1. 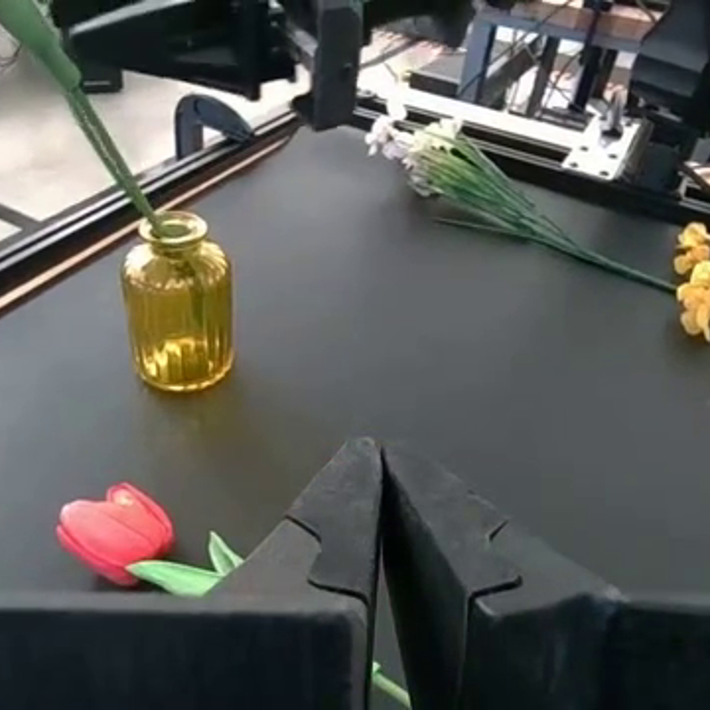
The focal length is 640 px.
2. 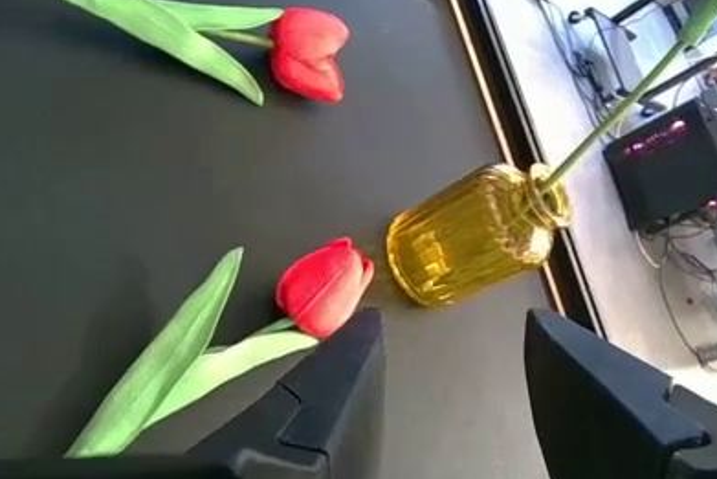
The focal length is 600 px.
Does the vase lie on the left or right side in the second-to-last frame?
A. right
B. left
B
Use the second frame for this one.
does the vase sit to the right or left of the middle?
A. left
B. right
B
